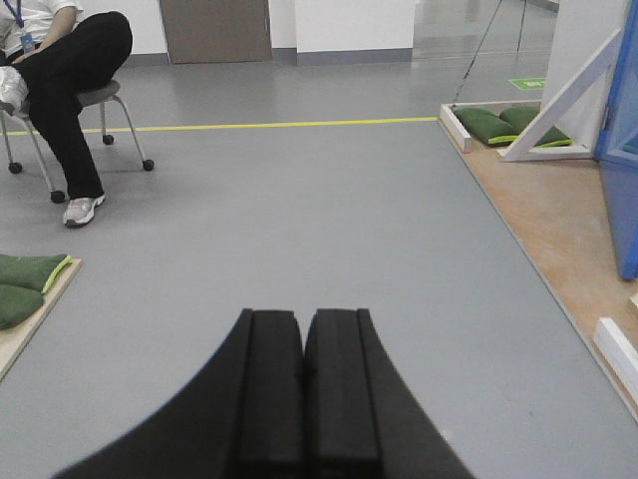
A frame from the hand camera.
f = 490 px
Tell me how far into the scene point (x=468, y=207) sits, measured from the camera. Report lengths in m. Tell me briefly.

About 1.97 metres from the camera.

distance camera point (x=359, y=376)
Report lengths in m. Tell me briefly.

0.11 metres from the camera.

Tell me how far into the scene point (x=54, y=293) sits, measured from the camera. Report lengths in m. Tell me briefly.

1.59 metres or so.

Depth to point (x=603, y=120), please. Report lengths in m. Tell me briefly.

Roughly 2.15 metres.

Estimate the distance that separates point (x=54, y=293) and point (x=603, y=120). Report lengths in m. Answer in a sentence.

I get 2.27 metres.

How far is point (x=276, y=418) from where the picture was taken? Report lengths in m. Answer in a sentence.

I'd estimate 0.10 metres.

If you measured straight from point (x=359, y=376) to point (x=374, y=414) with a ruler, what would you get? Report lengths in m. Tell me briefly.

Best guess: 0.01 metres.

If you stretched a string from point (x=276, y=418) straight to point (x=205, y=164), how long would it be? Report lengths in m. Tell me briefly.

Roughly 2.44 metres in a straight line.

